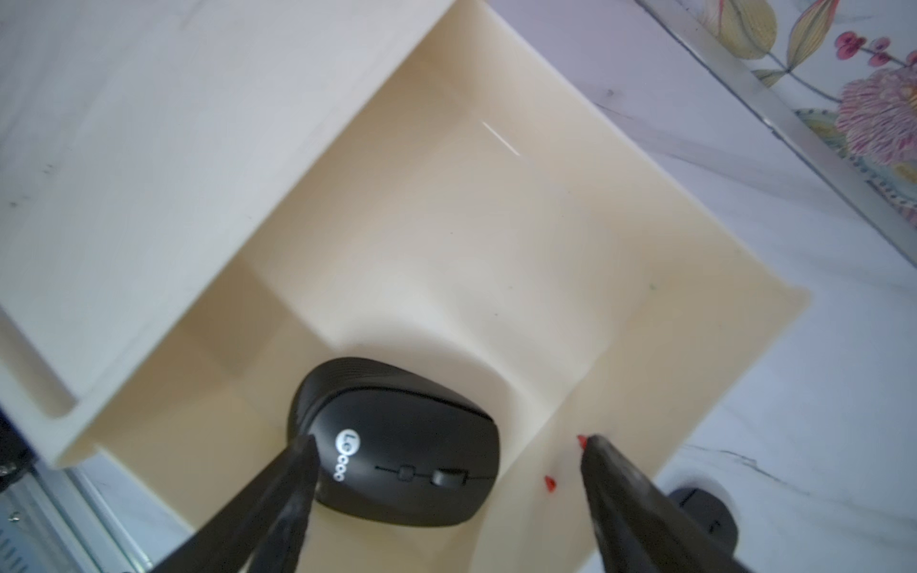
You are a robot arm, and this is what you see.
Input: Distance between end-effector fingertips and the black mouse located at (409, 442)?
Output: Approx. 2.1 inches.
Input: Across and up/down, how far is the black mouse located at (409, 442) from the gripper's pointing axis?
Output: Left 0.7 inches, down 1.5 inches.
